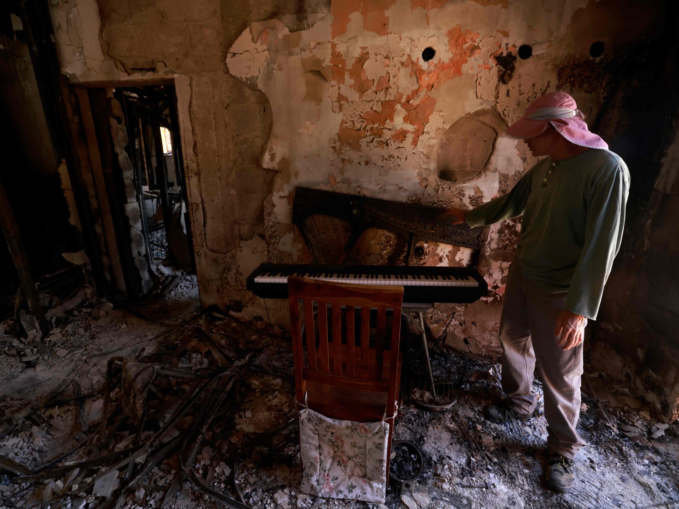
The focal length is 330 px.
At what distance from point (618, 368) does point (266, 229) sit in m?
3.23

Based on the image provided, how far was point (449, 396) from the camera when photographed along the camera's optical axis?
256 centimetres

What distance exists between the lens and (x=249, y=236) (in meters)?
3.34

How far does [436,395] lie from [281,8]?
3.29 m

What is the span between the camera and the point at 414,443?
2.13m

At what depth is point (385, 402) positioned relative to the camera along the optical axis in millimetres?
1688

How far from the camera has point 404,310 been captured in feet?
8.46

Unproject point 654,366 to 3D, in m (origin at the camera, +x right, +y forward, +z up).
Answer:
(2.27, 2.34, -0.81)

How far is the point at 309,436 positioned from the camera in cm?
172

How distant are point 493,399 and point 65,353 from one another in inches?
150

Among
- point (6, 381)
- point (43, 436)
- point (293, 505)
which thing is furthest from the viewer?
point (6, 381)

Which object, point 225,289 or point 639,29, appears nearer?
point 639,29

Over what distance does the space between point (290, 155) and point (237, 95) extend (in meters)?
0.69

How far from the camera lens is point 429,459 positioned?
2051mm

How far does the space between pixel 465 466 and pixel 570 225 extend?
1545 mm

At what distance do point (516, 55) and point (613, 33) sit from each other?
0.63m

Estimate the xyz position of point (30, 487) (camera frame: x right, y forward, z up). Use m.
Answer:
(-1.74, 1.89, -1.31)

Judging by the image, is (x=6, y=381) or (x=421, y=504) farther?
(x=6, y=381)

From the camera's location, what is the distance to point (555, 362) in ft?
6.05

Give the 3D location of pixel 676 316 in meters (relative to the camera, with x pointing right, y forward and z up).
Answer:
(2.27, 2.19, -0.42)

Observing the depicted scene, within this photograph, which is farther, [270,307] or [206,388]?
[270,307]

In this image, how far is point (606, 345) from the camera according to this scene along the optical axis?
276 centimetres

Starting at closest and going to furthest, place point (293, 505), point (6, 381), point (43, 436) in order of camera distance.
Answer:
point (293, 505)
point (43, 436)
point (6, 381)
